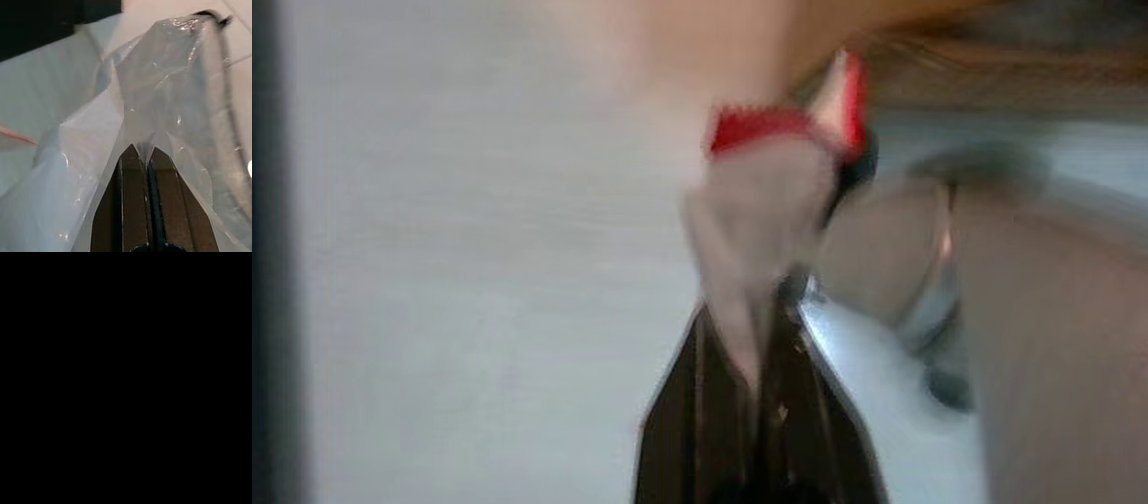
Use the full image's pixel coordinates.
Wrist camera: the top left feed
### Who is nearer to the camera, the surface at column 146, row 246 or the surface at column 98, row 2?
surface at column 146, row 246

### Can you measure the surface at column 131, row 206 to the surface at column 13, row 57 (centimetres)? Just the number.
89

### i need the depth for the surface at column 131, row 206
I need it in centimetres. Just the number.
8

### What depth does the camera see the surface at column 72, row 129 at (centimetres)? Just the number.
12

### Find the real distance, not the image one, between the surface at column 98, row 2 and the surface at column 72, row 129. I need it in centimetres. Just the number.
83

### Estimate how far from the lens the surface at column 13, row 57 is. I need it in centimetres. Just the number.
87

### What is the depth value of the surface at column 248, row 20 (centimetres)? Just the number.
92

